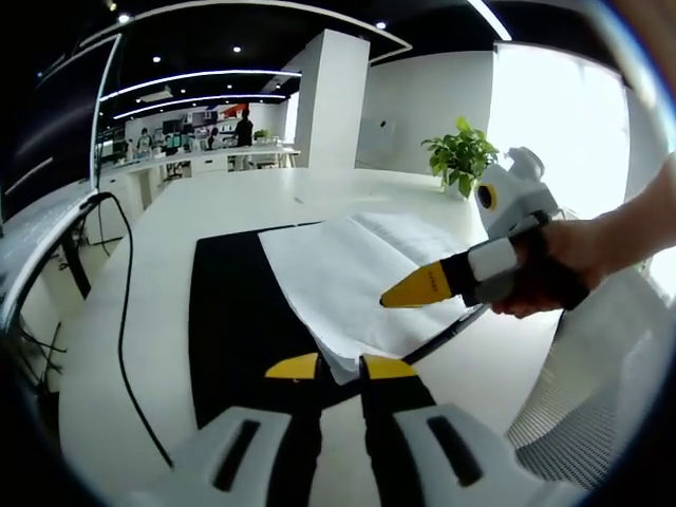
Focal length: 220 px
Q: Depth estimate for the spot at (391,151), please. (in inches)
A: Roughly 125.9 inches.
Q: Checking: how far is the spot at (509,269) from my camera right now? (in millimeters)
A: Roughly 118 millimeters.
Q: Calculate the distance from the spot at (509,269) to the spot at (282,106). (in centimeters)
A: Roughly 738.1 centimeters.
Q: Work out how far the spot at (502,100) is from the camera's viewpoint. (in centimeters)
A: Roughly 154.1 centimeters.
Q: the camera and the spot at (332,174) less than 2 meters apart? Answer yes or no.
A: Yes.
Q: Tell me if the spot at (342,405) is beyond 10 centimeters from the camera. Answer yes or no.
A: Yes.
